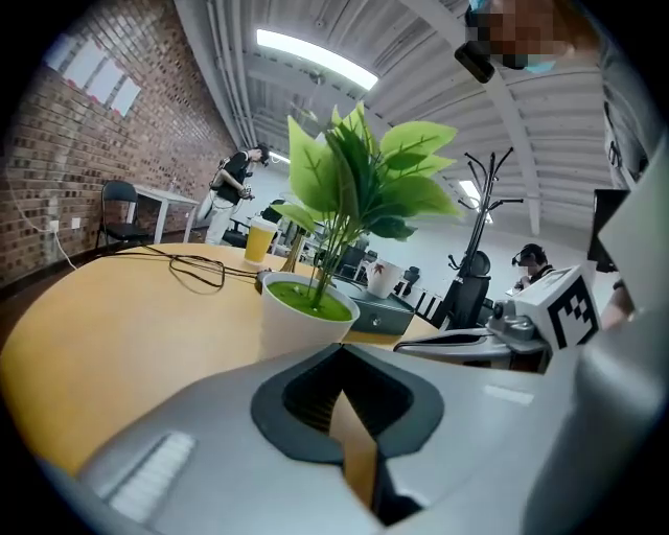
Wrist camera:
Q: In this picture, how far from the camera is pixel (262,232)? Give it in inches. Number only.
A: 16.9
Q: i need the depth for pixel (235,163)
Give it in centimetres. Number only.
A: 148.8
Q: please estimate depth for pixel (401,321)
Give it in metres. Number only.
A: 0.362
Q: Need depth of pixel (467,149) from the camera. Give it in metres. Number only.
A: 1.677
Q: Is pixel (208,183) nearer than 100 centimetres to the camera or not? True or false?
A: False
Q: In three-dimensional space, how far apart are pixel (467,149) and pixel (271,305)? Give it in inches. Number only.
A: 122.0
